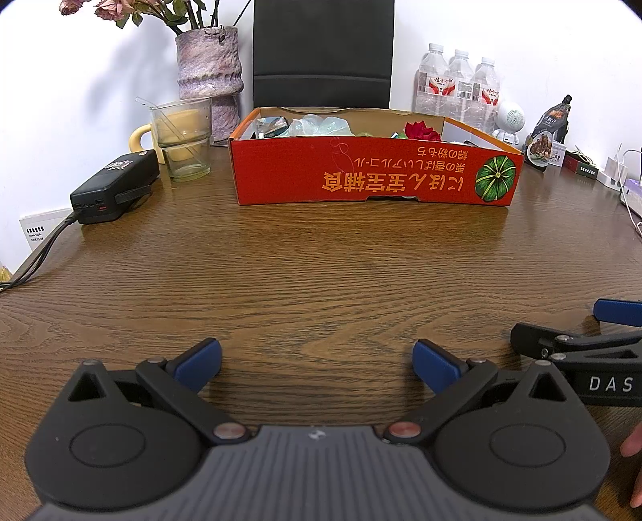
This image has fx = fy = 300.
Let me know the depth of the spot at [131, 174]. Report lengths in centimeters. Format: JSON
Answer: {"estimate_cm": 29.9}
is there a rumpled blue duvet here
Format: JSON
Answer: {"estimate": false}
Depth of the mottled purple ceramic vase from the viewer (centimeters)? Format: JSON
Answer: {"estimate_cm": 42.3}
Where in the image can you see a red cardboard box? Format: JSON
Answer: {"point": [373, 176]}
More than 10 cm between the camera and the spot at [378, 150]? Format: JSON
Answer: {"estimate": true}
